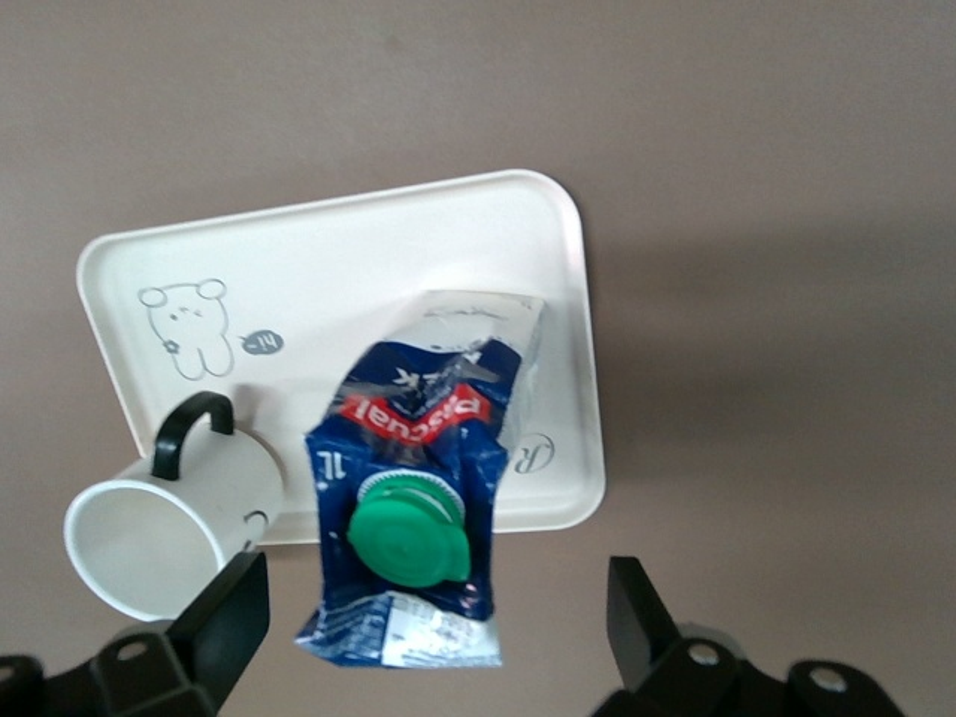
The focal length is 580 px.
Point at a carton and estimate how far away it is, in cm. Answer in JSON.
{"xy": [404, 493], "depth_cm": 15.5}
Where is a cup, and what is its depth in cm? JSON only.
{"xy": [172, 523], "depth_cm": 36.5}
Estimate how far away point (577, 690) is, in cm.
42.1
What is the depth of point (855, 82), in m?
0.278
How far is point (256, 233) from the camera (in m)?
0.337
